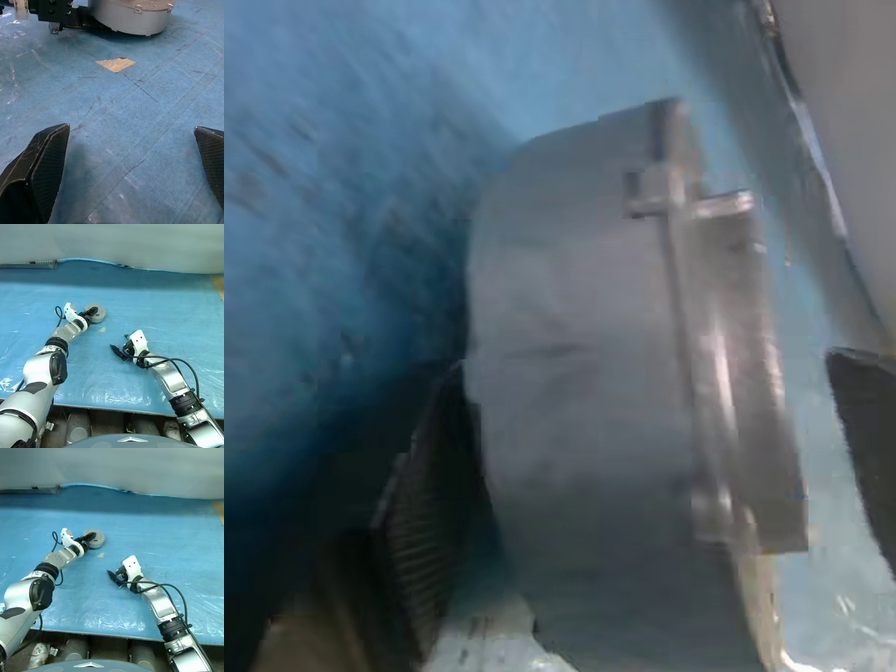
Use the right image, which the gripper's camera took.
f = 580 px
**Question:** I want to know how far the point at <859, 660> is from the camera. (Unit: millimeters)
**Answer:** Roughly 249 millimeters.

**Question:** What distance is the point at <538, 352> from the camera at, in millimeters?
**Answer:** The camera is 69 millimeters from the point at <538, 352>.

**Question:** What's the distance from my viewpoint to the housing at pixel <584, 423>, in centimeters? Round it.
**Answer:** The depth is 7 centimeters.

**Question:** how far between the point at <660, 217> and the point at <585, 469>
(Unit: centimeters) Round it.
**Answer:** It's about 3 centimeters.

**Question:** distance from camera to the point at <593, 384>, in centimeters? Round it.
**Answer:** Maybe 7 centimeters.

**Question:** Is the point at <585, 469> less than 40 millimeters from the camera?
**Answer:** no

